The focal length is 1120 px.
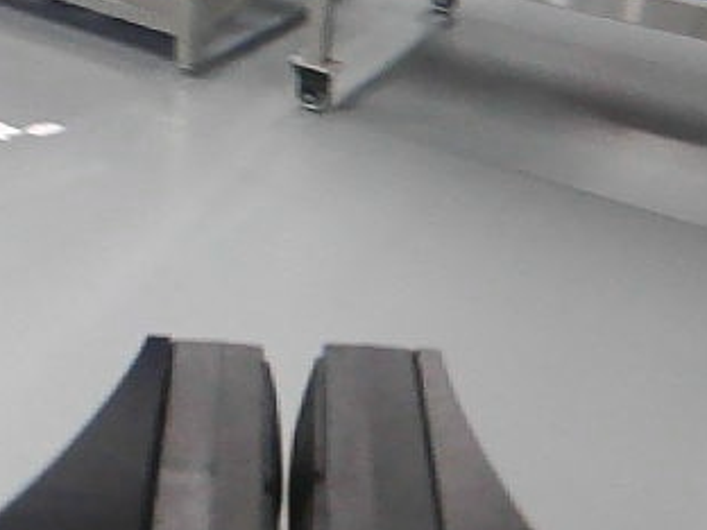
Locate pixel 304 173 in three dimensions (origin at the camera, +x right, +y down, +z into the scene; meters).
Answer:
(-0.089, -0.165, 2.023)

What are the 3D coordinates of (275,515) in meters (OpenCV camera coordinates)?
(-0.007, 0.022, 0.100)

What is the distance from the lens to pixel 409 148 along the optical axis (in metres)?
2.143

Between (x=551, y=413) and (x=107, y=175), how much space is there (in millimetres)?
868

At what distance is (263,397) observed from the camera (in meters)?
0.116

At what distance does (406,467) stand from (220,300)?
1.584 metres

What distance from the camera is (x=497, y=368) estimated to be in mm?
1624

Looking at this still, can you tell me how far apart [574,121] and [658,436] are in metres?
0.926

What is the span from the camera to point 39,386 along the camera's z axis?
147.4 cm

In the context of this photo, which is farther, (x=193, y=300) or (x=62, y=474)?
(x=193, y=300)

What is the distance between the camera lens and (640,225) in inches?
78.56

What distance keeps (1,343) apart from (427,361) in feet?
4.924

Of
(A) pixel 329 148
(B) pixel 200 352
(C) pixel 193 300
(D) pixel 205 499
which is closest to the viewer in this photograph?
(D) pixel 205 499

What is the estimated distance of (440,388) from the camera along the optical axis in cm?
11.8

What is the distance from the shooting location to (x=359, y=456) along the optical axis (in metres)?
0.106

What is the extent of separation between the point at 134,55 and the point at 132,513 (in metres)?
2.362

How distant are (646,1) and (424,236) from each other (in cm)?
53.5

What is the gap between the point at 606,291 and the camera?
181.8 centimetres

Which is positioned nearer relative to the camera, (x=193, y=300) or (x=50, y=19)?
(x=193, y=300)

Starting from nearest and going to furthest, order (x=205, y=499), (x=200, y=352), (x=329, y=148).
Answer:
1. (x=205, y=499)
2. (x=200, y=352)
3. (x=329, y=148)

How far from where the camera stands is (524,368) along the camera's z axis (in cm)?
163.1

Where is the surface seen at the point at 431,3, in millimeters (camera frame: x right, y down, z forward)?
(194, -652, 2785)

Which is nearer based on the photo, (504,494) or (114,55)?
(504,494)
